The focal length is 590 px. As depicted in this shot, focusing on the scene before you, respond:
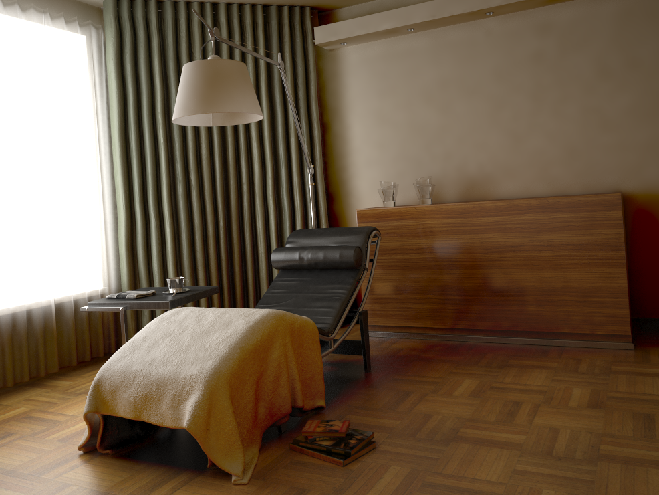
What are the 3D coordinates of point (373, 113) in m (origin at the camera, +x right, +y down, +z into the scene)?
(0.34, -1.03, 4.48)

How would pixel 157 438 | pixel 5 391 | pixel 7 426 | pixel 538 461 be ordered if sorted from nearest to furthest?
pixel 538 461 → pixel 157 438 → pixel 7 426 → pixel 5 391

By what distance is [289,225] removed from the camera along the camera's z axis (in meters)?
4.42

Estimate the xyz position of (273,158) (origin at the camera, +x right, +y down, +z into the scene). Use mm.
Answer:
(-424, -665, 4391)

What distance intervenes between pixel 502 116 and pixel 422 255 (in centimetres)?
113

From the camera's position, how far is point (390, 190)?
412 centimetres

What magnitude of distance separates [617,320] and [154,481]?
264 cm

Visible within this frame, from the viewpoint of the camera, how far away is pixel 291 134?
174 inches

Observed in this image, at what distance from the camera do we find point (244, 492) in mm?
2087

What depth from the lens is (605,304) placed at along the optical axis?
347cm

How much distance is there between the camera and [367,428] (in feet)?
8.43

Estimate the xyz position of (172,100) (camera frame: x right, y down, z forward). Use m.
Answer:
(-1.11, -1.04, 4.12)

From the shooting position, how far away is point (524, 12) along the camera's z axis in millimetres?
3893

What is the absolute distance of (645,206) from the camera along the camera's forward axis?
12.1 ft

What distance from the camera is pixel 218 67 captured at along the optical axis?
8.94 feet

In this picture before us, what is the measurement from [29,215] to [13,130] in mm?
515

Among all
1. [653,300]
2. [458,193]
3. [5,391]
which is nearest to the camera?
[5,391]

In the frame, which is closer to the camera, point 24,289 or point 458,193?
point 24,289

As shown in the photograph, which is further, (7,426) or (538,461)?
(7,426)

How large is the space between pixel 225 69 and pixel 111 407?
61.2 inches

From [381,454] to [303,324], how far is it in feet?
2.31

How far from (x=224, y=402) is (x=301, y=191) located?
2.45 m

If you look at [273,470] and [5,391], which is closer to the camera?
[273,470]
